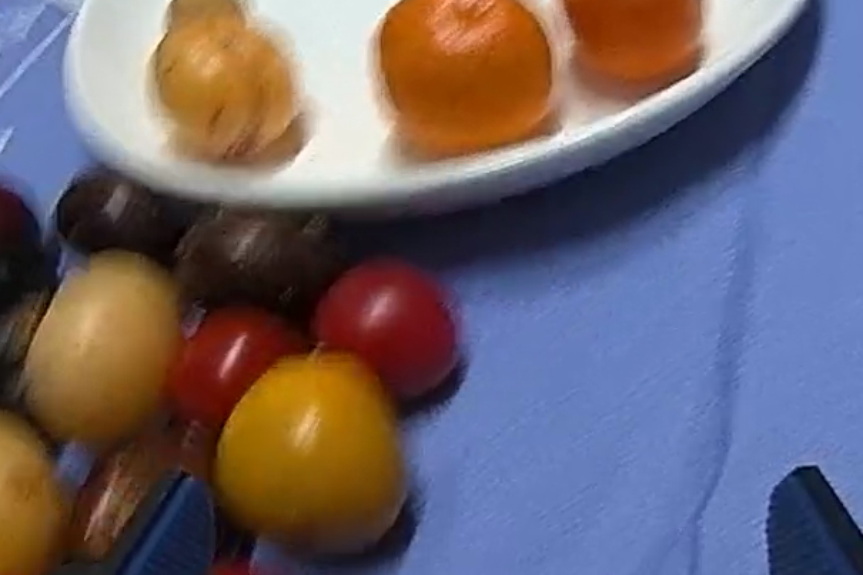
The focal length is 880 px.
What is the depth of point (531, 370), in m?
0.196
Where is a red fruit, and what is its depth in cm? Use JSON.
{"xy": [234, 343], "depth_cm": 18.3}
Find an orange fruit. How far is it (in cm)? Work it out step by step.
Location: (465, 60)
Endpoints: (381, 82), (550, 42)
Span in the image = √((550 − 381)² + (82 − 42)²) = 174 px
Physical span ≈ 4.3 cm
Distance = focal length × physical span / span in the image = 880 × 4.3 / 174 = 21.7 cm
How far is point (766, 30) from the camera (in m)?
0.206
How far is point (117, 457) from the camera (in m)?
0.178
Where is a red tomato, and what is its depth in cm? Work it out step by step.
Location: (385, 311)
Endpoints: (334, 283), (455, 366)
Span in the image = √((455 − 334)² + (366 − 283)²) = 147 px
Physical span ≈ 3.2 cm
Distance = focal length × physical span / span in the image = 880 × 3.2 / 147 = 19.2 cm
